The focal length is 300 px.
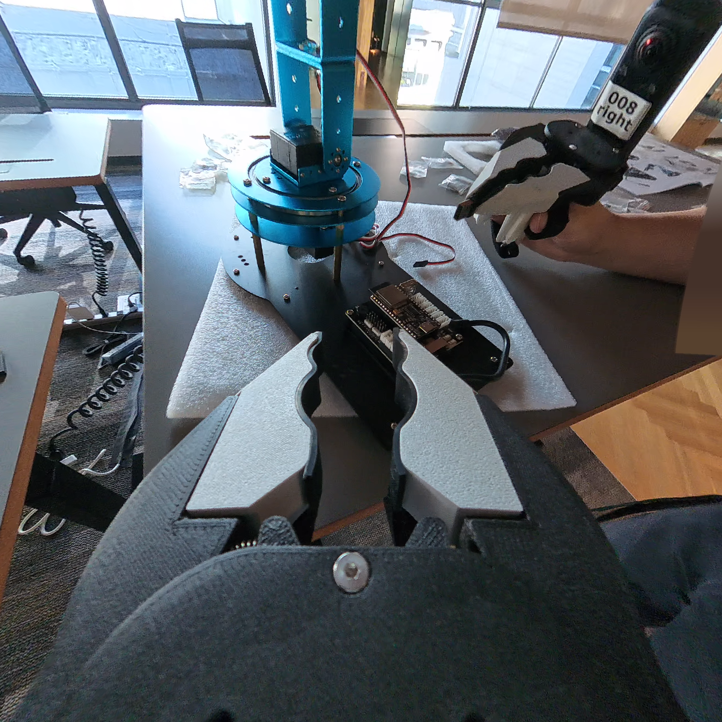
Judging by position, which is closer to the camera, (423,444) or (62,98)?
(423,444)

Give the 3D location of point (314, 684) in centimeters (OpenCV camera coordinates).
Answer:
(-0.6, 4.2, 3.9)

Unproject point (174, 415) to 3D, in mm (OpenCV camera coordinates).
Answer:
(-115, 34, 186)

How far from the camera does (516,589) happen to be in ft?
0.157

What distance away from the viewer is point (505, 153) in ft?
0.792

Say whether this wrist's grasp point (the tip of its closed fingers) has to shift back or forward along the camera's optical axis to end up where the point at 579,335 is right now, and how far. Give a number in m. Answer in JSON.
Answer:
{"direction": "forward", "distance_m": 0.127}

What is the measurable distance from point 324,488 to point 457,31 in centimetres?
463.5

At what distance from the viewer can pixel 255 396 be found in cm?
9.4

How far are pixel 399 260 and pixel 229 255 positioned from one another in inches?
6.60

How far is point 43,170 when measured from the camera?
1.094 m

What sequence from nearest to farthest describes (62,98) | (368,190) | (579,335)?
(368,190), (579,335), (62,98)

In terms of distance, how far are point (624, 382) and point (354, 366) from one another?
22.5 centimetres

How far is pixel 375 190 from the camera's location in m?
0.238

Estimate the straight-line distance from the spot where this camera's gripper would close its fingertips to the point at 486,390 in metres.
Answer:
0.126

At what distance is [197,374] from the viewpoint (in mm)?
204

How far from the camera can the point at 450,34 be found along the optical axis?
309.6 cm

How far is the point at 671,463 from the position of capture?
1.371 metres

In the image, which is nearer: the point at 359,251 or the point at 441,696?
the point at 441,696

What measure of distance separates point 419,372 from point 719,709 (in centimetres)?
37.5

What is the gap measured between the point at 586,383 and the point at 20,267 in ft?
8.667

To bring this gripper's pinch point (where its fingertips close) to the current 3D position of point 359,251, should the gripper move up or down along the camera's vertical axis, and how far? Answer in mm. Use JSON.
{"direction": "up", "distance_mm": 97}

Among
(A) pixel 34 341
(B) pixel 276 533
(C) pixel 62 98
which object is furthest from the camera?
(C) pixel 62 98

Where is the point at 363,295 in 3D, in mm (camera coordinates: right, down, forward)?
(2, -58, 268)

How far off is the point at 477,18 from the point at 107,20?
3.273 metres

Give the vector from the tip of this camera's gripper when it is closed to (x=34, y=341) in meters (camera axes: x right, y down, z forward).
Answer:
(-0.670, -0.025, 0.470)

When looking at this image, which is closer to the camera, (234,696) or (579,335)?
(234,696)

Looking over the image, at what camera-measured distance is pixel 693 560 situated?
0.923 ft
